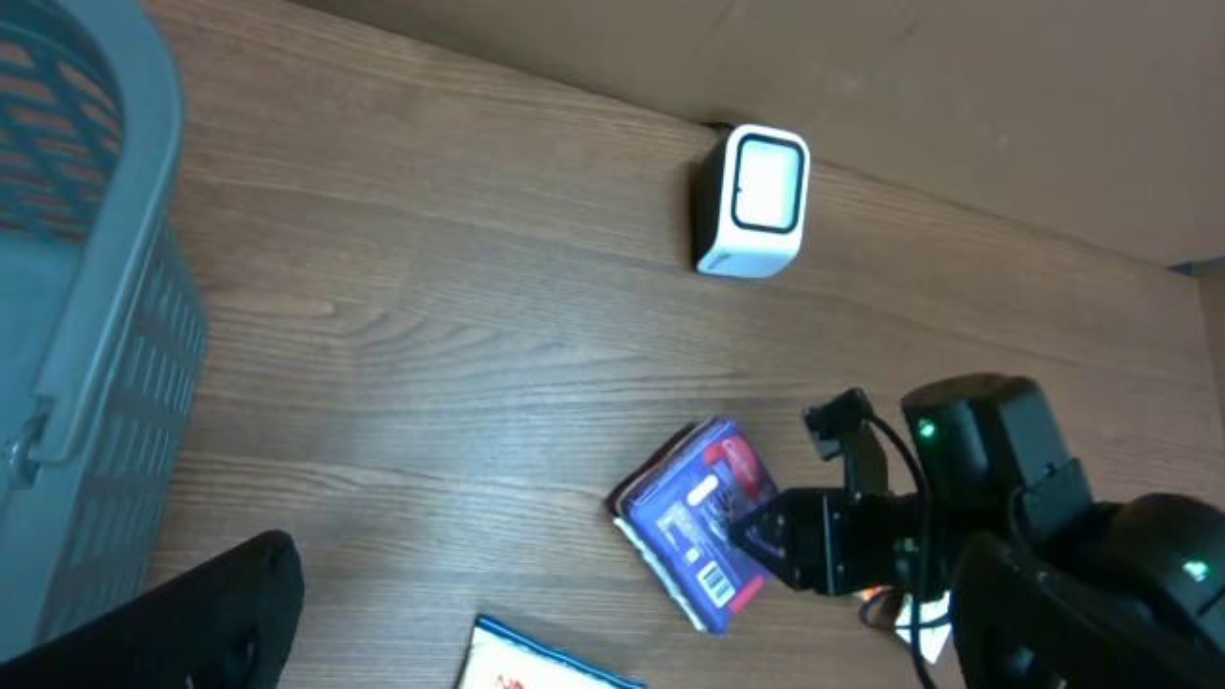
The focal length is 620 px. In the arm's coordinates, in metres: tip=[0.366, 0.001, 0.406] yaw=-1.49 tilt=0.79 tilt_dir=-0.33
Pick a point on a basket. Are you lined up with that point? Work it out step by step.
Basket: at (100, 299)
Going straight down, the gripper lands at: (407, 515)
Gap right in the image ≈ -0.122 m
Gap up in the image ≈ 0.072 m
Image right, in the arm's axes = (cos(yaw), sin(yaw)) = (cos(-1.49), sin(-1.49)) = (0.081, -0.997)
Image up, in the arm's axes = (-sin(yaw), cos(yaw)) = (0.997, 0.081)
Move = gap right × image right + gap up × image up = -0.122 × (0.081, -0.997) + 0.072 × (0.997, 0.081) = (0.062, 0.127) m
New position = tip + move = (0.366, 0.001) + (0.062, 0.127) = (0.428, 0.128) m
Distance to move = √(0.062² + 0.127²) = 0.141 m
Lined up (within 0.02 m)? 0.141 ≥ 0.02, so no
